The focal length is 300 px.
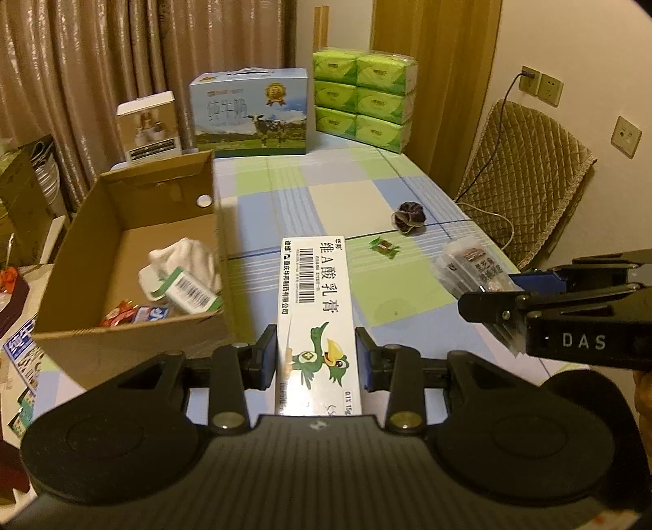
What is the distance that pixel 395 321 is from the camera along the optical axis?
1.293 feet

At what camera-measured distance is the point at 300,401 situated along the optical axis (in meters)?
0.12

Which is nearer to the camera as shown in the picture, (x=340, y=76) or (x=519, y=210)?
(x=340, y=76)

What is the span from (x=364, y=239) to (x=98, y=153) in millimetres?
1606

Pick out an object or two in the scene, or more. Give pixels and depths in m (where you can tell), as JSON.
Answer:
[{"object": "open cardboard box", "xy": [122, 326]}, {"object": "green-white carton", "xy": [191, 292], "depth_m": 0.262}, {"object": "quilted chair", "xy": [525, 179], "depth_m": 0.780}, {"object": "milk carton case", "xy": [251, 113], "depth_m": 0.642}, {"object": "small white box", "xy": [148, 126], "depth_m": 0.546}, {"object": "long white ointment box", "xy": [316, 301], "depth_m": 0.154}]

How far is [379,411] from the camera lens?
30.4 cm

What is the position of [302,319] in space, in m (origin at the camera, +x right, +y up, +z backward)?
(-0.008, -0.030, -0.148)

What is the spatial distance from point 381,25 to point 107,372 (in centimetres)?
94.9

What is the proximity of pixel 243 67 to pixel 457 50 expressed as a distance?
3.479 ft

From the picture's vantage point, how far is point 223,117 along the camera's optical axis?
2.093 feet

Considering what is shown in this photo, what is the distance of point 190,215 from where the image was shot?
1.734ft

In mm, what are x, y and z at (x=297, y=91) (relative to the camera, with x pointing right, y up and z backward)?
(-46, 379, -615)

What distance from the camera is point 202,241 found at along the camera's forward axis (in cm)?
49.3

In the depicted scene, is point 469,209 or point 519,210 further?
point 469,209

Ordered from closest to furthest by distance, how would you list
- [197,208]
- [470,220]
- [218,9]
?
[197,208], [470,220], [218,9]

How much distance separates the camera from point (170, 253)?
0.37 metres

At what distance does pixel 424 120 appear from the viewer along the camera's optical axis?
90.1cm

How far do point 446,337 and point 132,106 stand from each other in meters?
0.75
